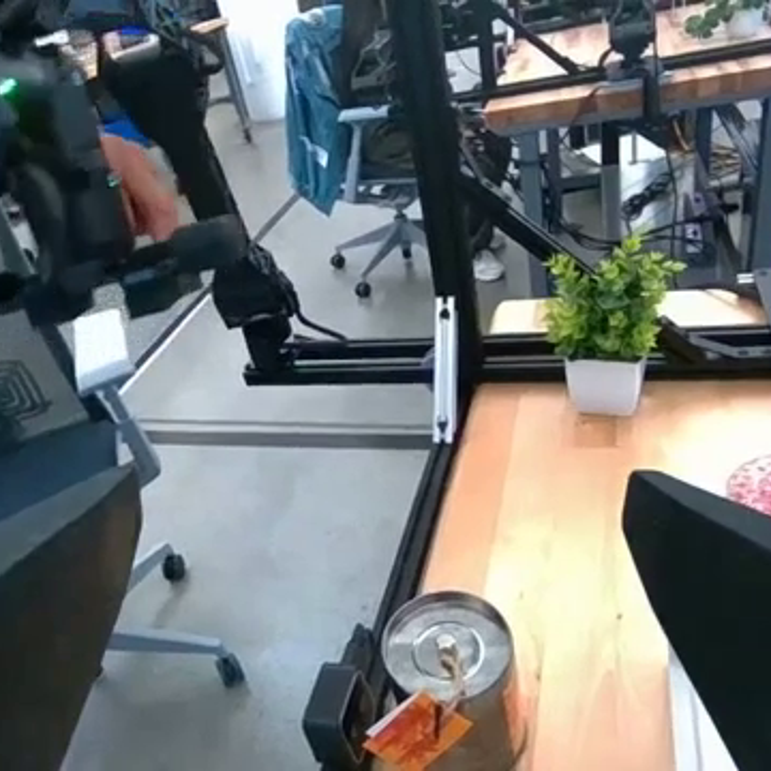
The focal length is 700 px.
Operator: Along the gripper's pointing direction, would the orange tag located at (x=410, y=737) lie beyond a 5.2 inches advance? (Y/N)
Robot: Y
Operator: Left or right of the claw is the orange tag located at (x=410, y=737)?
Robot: right
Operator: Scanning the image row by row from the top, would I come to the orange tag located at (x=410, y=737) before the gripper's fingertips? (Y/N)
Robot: N
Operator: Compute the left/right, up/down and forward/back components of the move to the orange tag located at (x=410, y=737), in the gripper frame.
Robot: right: 1.4 inches, down: 9.9 inches and forward: 7.3 inches
